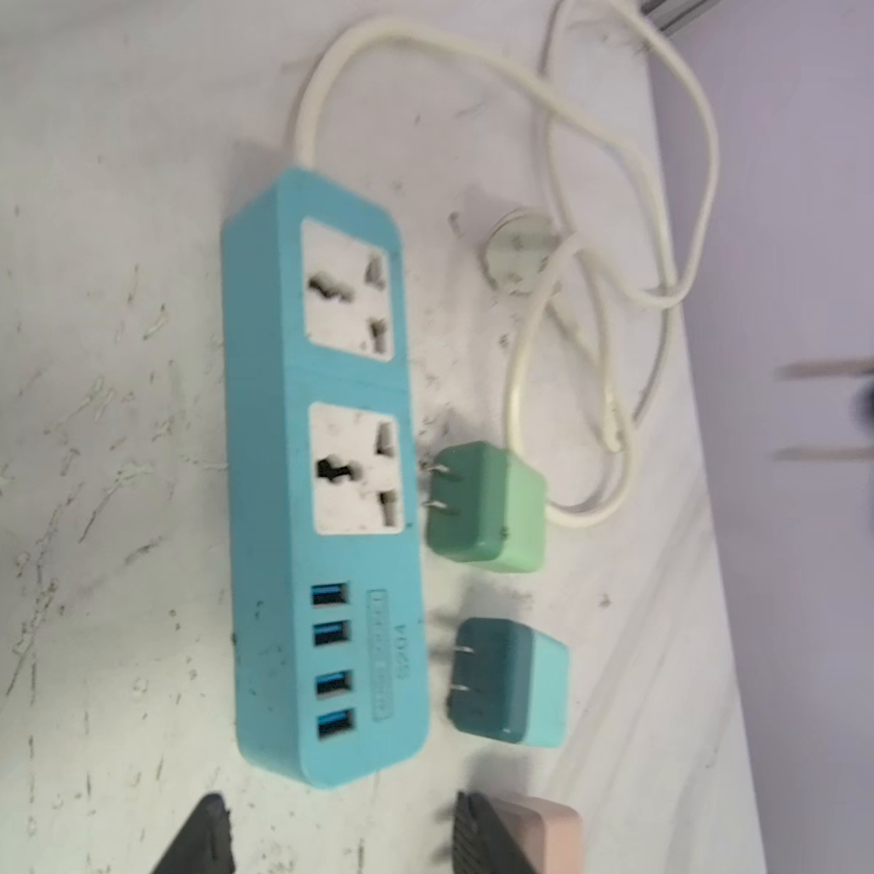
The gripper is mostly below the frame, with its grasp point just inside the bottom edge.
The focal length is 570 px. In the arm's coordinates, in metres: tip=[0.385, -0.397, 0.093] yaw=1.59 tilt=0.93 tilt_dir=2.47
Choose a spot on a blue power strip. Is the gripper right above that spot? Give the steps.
Blue power strip: at (317, 377)
Spot straight below the gripper: (161, 758)
Offset right in the picture ≈ 0.023 m
Offset up in the picture ≈ 0.094 m
Picture right, in the arm's axes = (cos(yaw), sin(yaw)) = (cos(1.59), sin(1.59)) = (-0.019, 1.000)
Picture up, in the arm's axes = (-sin(yaw), cos(yaw)) = (-1.000, -0.019)
Move = offset right * picture right + offset up * picture up = 0.023 * (-0.019, 1.000) + 0.094 * (-1.000, -0.019) = (-0.094, 0.021) m
Goal = tip + move = (0.385, -0.397) + (-0.094, 0.021) = (0.291, -0.376) m
Distance to move = sqrt((-0.094)^2 + 0.021^2) = 0.096 m
Lined up (within 0.02 m)? 0.096 >= 0.02, so no
